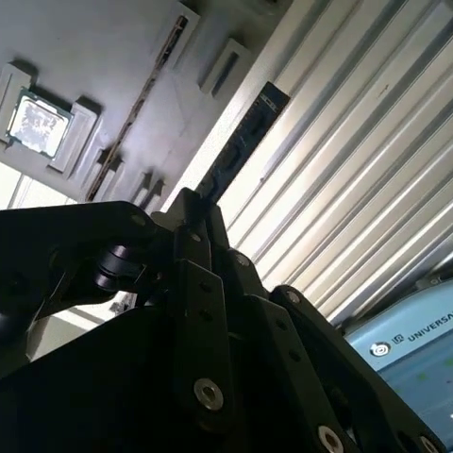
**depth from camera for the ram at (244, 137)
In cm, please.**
13

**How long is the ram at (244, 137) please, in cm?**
5

